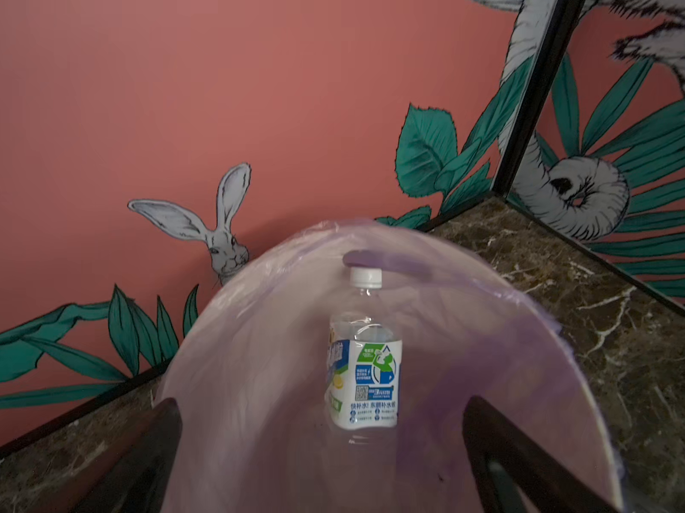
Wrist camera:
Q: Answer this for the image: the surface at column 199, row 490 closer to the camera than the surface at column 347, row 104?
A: yes
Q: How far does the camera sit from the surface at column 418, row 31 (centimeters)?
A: 42.7
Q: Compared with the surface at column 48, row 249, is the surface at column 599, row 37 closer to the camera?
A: no
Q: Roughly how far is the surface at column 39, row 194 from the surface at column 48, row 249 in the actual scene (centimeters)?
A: 7.3
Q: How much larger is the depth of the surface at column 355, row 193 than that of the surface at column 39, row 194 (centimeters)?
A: 25.3
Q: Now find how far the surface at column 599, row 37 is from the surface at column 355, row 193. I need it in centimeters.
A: 46.4
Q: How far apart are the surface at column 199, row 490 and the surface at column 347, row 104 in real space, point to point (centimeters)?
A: 45.3
